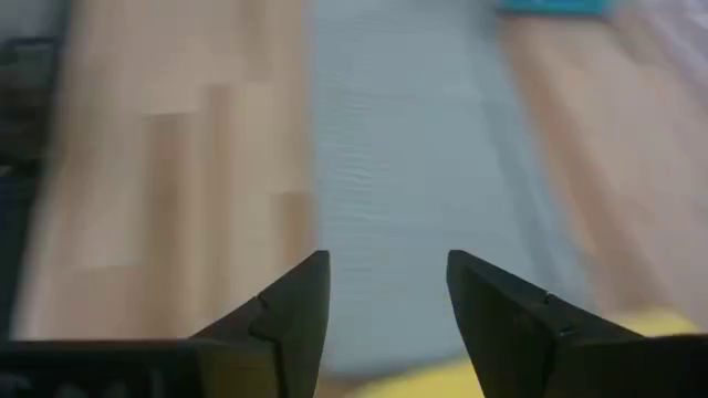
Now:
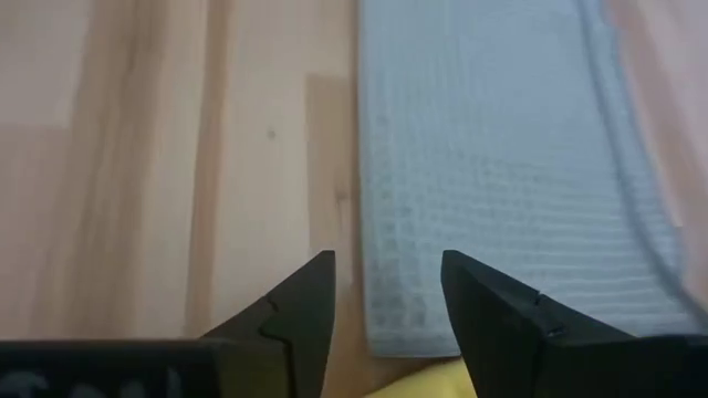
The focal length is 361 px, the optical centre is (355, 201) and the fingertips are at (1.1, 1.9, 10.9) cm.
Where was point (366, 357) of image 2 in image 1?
[331, 373]
